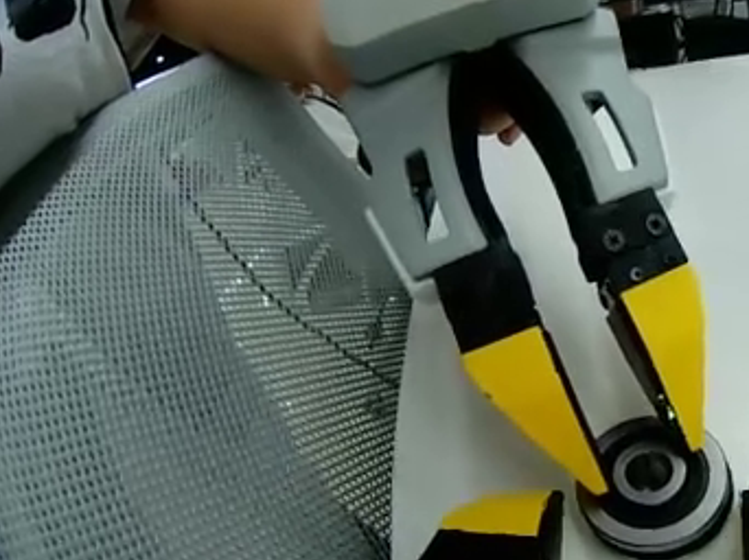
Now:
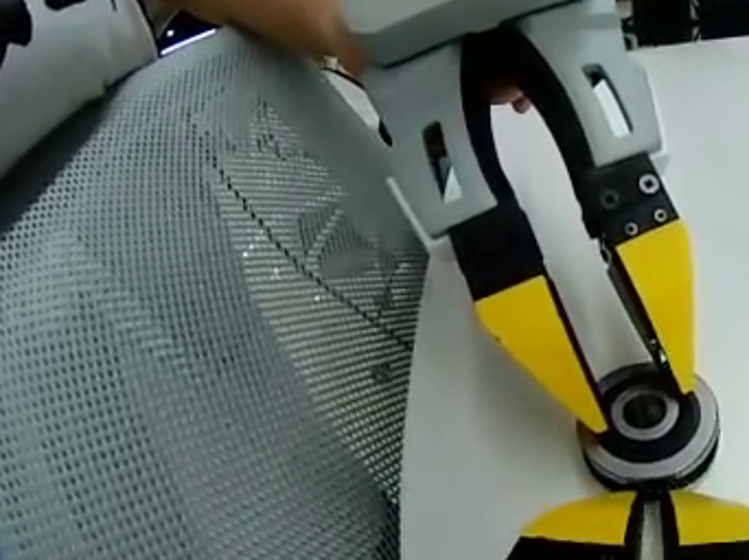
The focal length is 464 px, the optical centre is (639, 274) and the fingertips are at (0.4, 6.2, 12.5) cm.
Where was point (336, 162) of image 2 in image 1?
[315, 197]
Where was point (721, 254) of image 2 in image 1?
[725, 292]
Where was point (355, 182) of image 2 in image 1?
[336, 217]
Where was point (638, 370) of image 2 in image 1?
[641, 425]
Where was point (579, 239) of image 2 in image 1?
[576, 284]
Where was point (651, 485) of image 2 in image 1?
[657, 552]
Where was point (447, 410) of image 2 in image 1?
[438, 465]
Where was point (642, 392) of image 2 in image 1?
[646, 450]
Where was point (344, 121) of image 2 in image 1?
[324, 154]
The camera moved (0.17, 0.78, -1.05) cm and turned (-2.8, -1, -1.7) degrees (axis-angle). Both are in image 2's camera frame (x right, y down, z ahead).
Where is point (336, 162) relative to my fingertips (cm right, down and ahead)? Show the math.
Same point in image 1: (315, 197)
Lens distortion: too large to triangulate
Depth: about 22.6 cm
Right of the camera: about -17.9 cm
Down from the camera: about -6.6 cm
From the fingertips = (right, down, depth) - fingertips = (-17.9, -6.6, 22.6) - (0.4, 6.2, 12.5) = (-18.3, -12.8, 10.1) cm
Between the fingers? no
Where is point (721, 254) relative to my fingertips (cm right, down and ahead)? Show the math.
Same point in image 1: (725, 292)
Lens distortion: small
Corrected for the turn = (725, 292) rotated by (2.8, 1, 1.7) degrees = (733, 272)
Shift in y = 272 - 254 = 18 px
Pixels from centre = 272 - 274 = -2 px
Depth = (focal length * move down - pixels from centre * move ahead) / shift = (464 * 0.78 - (-2) * (-1.05)) / 18 = (361.92 - 2.1) / 18 = 359.82 / 18 = 20.0 cm
Right of the camera = (x - centre x) * depth / focal length = (721 - 639) * 20.0 / 464 = 3.5 cm
Down from the camera = (y - centre y) * depth / focal length = (254 - 274) * 20.0 / 464 = -0.9 cm
From the fingertips = (right, down, depth) - fingertips = (3.5, -0.9, 20.0) - (0.4, 6.2, 12.5) = (3.1, -7.1, 7.5) cm
Between the fingers? no
